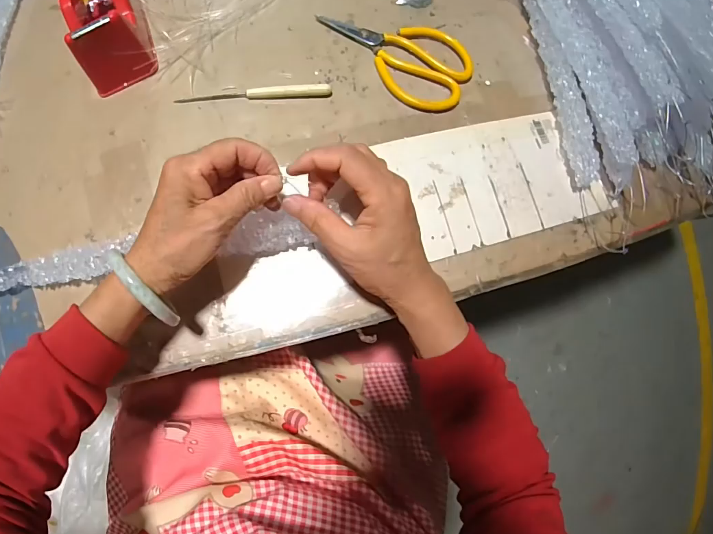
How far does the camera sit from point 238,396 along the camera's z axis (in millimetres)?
462

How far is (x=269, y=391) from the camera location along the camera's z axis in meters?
0.48

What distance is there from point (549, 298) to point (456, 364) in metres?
0.88

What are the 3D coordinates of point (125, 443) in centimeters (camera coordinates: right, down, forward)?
(-26.0, 21.0, 40.7)

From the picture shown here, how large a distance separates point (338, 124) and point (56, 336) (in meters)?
0.30

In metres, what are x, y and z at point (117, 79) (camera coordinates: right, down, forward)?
(-0.228, -0.193, 0.342)

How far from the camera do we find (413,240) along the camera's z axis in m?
0.29

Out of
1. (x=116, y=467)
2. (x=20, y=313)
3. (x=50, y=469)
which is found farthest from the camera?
(x=116, y=467)

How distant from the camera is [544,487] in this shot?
297mm

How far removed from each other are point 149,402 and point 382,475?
0.891 ft

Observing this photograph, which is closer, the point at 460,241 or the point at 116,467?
the point at 460,241

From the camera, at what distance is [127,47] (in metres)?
0.32

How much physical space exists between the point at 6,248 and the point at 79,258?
120 mm

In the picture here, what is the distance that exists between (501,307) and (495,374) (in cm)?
74.0

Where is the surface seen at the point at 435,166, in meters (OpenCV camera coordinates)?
(0.075, -0.091, 0.376)

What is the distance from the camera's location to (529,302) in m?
1.05

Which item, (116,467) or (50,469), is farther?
(116,467)

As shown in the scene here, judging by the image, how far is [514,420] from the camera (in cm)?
31.1

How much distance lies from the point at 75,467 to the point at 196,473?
30.7 centimetres

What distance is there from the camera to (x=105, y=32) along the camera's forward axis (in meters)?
0.29

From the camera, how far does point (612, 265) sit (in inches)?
44.37

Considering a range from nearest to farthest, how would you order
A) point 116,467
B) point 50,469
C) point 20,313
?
point 50,469
point 20,313
point 116,467

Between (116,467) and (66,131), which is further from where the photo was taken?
(116,467)
